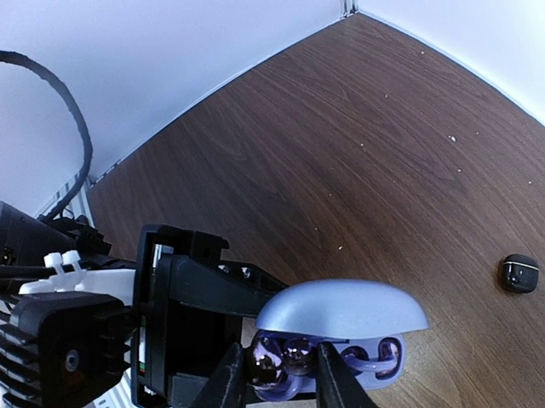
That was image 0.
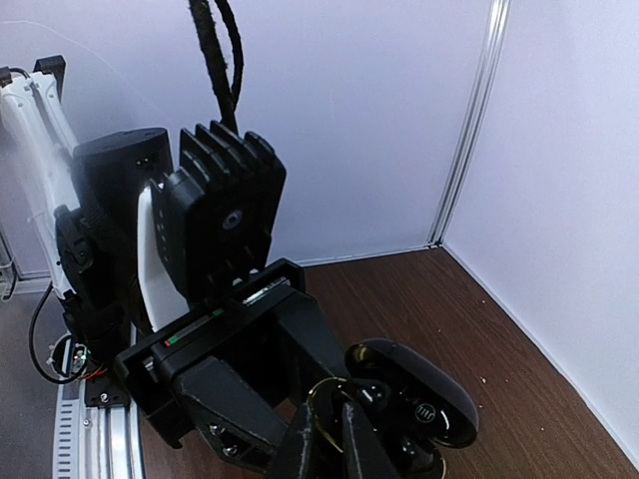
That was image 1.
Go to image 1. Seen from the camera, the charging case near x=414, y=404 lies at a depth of ten centimetres.
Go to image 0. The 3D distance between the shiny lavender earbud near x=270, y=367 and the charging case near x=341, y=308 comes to three centimetres.
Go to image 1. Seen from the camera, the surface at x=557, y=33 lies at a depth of forty-seven centimetres.
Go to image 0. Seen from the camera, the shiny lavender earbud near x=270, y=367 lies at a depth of eight centimetres.
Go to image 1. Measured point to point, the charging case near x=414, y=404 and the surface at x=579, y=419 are sixty centimetres apart.
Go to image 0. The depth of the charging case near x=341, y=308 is eight centimetres.
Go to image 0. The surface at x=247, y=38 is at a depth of fifty-three centimetres.
